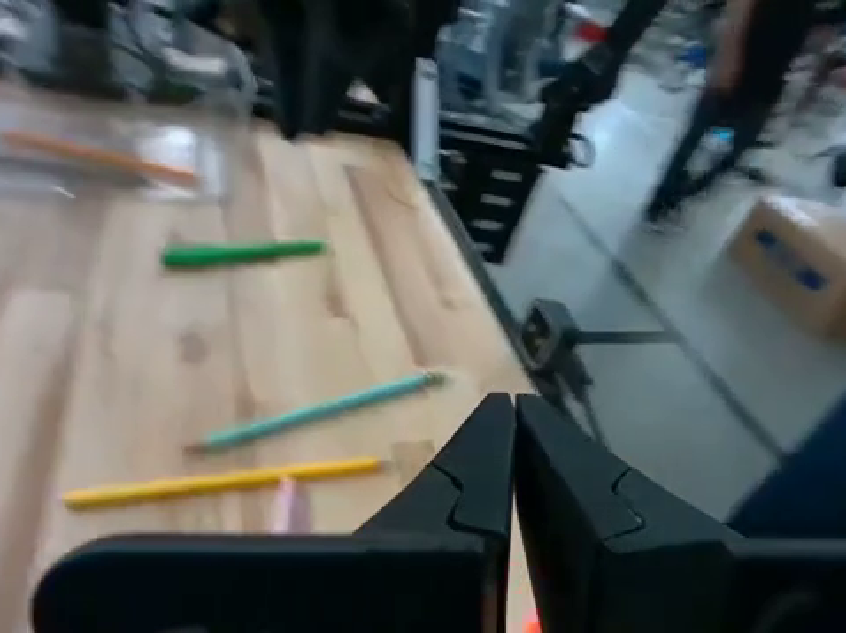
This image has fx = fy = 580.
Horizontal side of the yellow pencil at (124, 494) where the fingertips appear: right
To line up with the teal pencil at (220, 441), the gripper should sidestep left.
